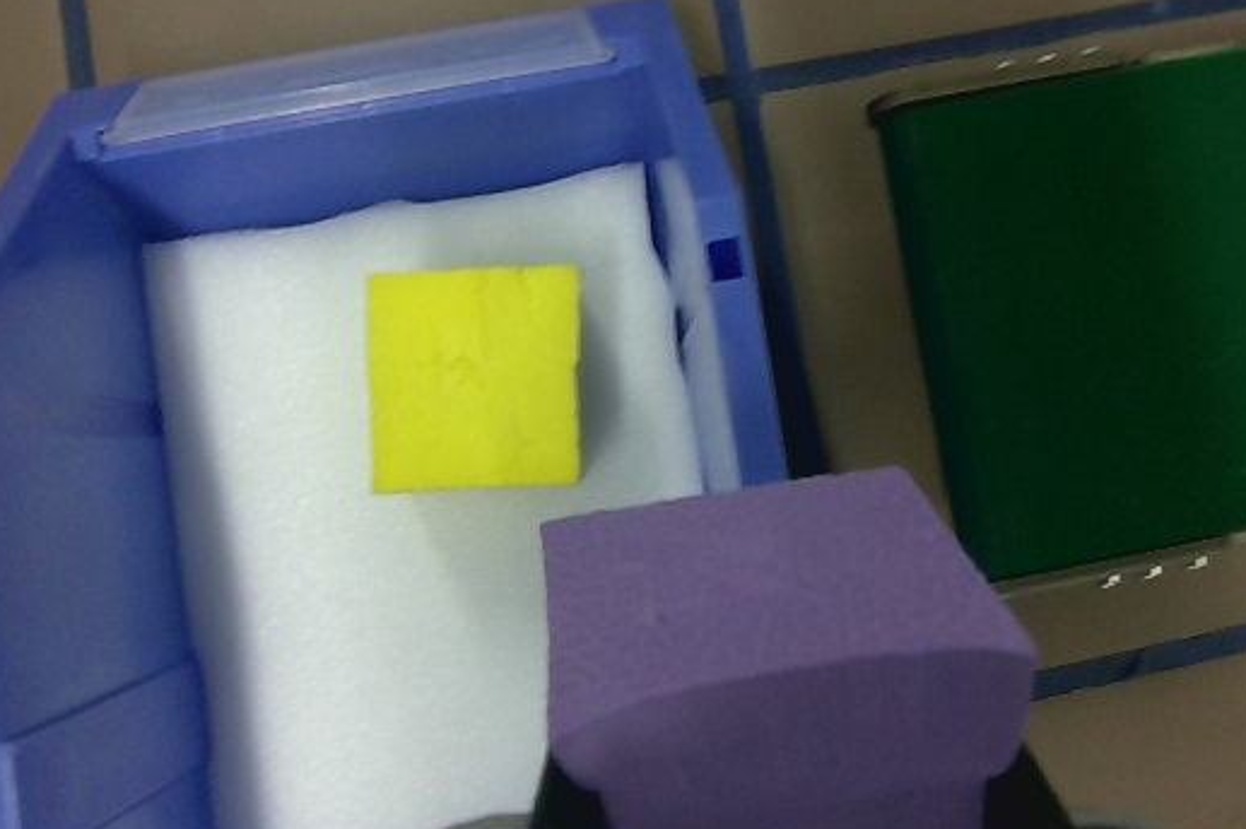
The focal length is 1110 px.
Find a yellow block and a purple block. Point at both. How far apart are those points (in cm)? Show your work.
Yellow block: at (475, 345), depth ≈ 32.0 cm
Purple block: at (791, 680), depth ≈ 12.1 cm
Offset across the image ≈ 8.2 cm
Depth offset = 32.0 - 12.1 = 19.9 cm
Straight-line distance = √(offset across the image² + depth offset²) = √(8.2² + 19.9²) = 21.5 cm
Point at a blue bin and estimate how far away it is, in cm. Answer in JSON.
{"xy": [42, 459], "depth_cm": 29.8}
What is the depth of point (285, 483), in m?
0.370
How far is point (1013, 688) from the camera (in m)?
0.123
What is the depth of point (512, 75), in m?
0.350
